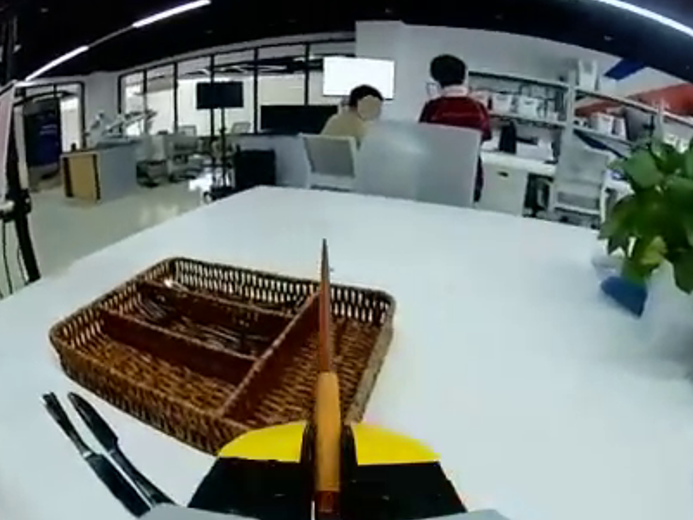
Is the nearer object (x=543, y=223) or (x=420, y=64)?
(x=543, y=223)

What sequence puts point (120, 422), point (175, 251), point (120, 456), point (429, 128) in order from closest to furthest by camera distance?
point (120, 456), point (120, 422), point (175, 251), point (429, 128)

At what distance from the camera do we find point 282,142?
438.7cm

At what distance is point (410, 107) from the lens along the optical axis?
16.486ft

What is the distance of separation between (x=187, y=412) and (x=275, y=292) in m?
0.250

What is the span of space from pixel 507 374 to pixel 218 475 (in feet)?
1.269

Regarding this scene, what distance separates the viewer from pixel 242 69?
5289 millimetres

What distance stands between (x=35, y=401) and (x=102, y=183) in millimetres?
4936

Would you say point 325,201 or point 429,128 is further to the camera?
point 429,128

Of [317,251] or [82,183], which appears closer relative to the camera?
[317,251]

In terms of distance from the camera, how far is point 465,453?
10.98 inches

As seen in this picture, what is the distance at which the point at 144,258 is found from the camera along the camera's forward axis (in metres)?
0.645

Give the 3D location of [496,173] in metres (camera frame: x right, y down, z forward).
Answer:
(1.227, -0.697, 2.736)

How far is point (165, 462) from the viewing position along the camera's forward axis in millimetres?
247

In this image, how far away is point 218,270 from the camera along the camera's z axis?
50.6cm

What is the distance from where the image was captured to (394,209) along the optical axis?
3.428 feet

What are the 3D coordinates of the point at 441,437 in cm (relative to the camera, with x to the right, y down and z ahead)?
(8.9, 16.1, 29.7)

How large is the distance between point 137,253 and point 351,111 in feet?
6.676

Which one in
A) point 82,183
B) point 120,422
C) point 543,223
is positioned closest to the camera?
point 120,422

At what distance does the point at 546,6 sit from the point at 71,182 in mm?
7061

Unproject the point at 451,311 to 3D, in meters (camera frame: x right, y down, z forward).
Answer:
(0.154, 0.075, 0.513)

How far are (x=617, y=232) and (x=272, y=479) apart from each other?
606 mm

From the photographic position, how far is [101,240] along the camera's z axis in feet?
9.223
